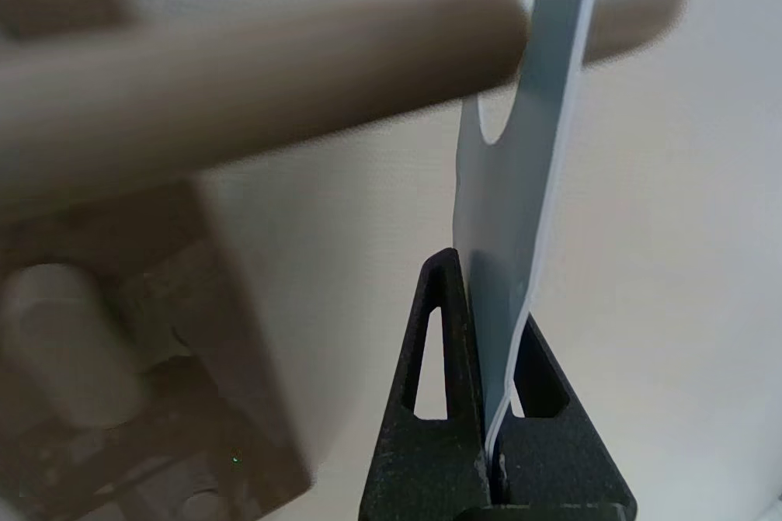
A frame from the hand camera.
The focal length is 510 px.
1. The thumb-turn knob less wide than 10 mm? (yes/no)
no
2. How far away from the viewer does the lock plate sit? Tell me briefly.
Approximately 131 mm.
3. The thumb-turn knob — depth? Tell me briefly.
Depth: 116 mm.
